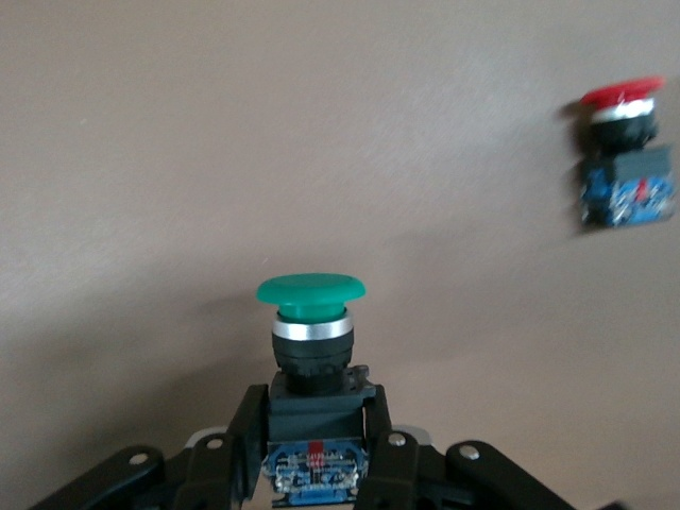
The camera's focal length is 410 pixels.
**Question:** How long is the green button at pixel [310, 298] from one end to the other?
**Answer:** About 3.5 centimeters

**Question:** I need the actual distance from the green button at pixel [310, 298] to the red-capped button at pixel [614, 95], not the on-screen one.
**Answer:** About 20.5 centimeters

